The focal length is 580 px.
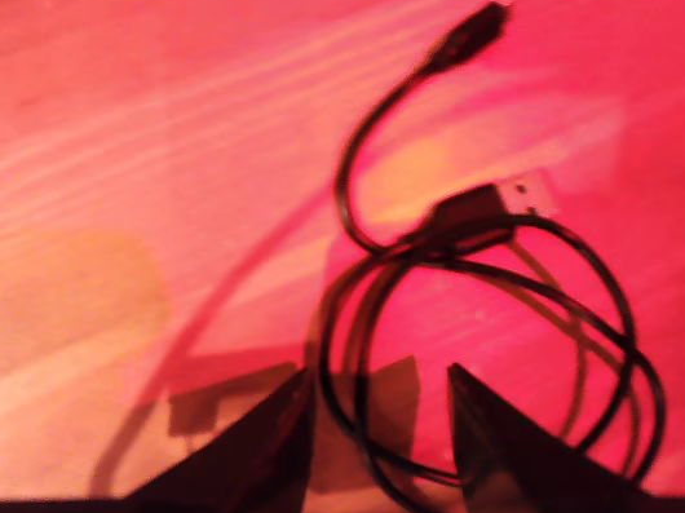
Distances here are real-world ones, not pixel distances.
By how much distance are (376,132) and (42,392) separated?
0.108 meters

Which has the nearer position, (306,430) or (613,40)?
(306,430)

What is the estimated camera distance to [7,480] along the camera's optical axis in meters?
0.150

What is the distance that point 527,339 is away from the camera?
16.4 cm

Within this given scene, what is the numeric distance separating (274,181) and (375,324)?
47 millimetres

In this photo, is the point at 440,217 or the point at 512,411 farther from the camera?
the point at 440,217

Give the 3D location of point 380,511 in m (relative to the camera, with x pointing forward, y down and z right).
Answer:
(0.159, 0.070, 0.010)

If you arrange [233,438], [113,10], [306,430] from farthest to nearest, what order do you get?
1. [113,10]
2. [306,430]
3. [233,438]

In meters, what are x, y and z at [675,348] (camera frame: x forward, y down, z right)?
(0.169, 0.027, 0.098)

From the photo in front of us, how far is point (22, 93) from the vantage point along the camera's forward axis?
14.8cm

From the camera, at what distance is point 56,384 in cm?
15.0

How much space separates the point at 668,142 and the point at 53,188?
16.8cm

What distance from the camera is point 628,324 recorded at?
161 millimetres

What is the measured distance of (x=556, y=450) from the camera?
9.1 cm

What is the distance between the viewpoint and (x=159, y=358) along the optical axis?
153 mm

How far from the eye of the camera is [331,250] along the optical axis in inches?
6.18

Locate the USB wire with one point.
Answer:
(455,217)

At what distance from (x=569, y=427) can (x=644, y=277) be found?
49 millimetres
